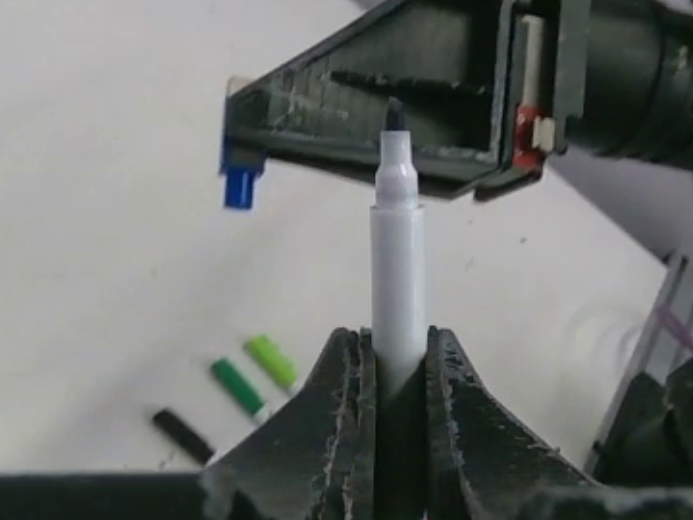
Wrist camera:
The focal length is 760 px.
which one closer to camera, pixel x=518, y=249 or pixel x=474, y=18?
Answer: pixel x=474, y=18
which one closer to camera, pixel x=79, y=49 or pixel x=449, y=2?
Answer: pixel x=449, y=2
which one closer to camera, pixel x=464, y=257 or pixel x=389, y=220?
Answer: pixel x=389, y=220
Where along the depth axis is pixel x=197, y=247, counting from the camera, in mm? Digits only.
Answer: 542
